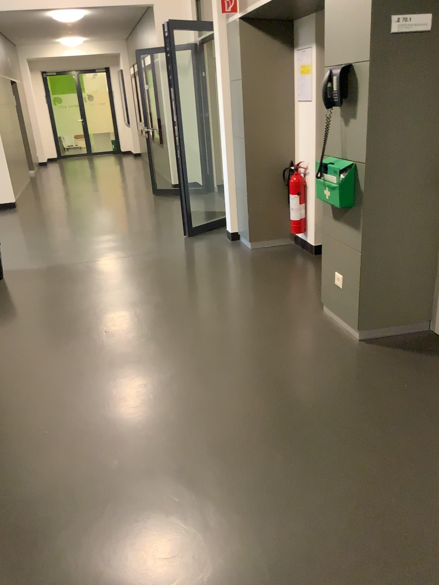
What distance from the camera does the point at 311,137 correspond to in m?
4.36

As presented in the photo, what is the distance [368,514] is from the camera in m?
1.81

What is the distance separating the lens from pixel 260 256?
4.77 meters

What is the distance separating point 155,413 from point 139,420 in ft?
0.30

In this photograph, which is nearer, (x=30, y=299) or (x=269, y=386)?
(x=269, y=386)

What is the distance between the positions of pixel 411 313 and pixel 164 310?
1.74m

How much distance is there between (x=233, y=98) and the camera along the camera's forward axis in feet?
15.1

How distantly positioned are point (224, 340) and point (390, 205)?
131 cm

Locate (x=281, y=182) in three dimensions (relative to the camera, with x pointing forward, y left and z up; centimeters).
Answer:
(483, -62, 103)

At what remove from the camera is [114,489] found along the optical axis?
2.02 m

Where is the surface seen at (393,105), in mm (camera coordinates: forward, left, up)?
(2549, -916, 949)

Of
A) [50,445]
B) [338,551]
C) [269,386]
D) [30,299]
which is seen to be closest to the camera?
[338,551]

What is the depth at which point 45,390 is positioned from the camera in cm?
275

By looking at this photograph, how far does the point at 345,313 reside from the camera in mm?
3137

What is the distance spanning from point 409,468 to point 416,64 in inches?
77.6

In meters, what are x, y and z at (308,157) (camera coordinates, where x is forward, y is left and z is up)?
(4.40, -0.82, 1.16)

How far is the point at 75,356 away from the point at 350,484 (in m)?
1.87

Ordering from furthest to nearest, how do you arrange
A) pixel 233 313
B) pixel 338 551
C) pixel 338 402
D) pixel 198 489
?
1. pixel 233 313
2. pixel 338 402
3. pixel 198 489
4. pixel 338 551

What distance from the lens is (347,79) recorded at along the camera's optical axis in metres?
2.66

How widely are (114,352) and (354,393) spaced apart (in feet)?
4.93

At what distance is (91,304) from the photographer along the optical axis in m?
3.91

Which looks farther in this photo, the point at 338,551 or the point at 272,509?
the point at 272,509

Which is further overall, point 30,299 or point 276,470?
point 30,299
